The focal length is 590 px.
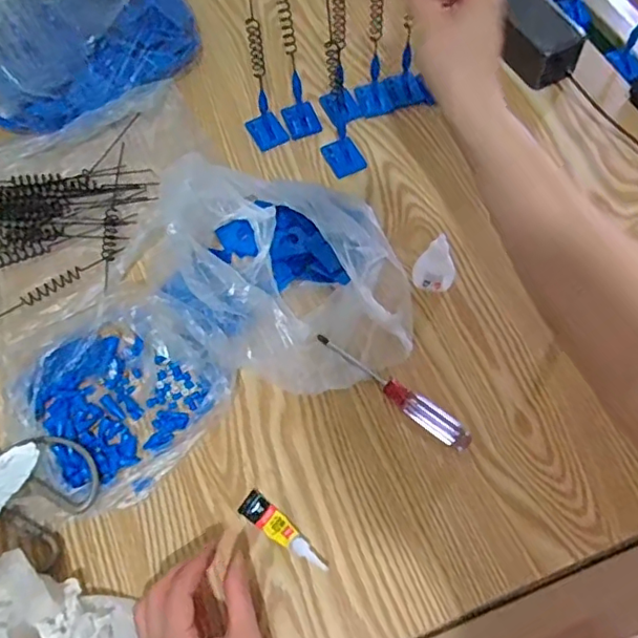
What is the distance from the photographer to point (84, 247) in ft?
1.930

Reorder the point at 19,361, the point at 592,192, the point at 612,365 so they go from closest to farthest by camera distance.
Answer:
the point at 612,365 → the point at 19,361 → the point at 592,192

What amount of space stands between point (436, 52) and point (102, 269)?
357 millimetres

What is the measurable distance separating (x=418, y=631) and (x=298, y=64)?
1.957 ft

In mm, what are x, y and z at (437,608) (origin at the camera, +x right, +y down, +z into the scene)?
(84, 207, 425)

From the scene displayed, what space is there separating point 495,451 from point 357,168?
309 mm

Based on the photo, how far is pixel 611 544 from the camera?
43.7 cm

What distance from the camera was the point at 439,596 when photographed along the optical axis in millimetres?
428

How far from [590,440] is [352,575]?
216 mm

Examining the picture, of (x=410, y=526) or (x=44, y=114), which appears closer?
(x=410, y=526)

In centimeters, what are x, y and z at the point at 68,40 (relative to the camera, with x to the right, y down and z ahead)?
(-24.6, -27.3, 58.3)

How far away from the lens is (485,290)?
1.771ft

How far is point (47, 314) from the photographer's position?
552mm

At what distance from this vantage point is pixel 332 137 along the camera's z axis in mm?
625

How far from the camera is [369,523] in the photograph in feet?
1.488

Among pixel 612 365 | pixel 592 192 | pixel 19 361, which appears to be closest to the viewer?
pixel 612 365

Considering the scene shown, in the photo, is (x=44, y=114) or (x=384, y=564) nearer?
(x=384, y=564)

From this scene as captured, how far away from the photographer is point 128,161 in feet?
2.081

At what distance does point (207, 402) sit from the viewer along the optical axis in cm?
49.6

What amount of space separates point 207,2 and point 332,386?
545mm

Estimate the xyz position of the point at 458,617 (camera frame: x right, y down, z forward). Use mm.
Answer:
(99, 212, 421)

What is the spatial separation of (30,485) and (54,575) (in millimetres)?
72
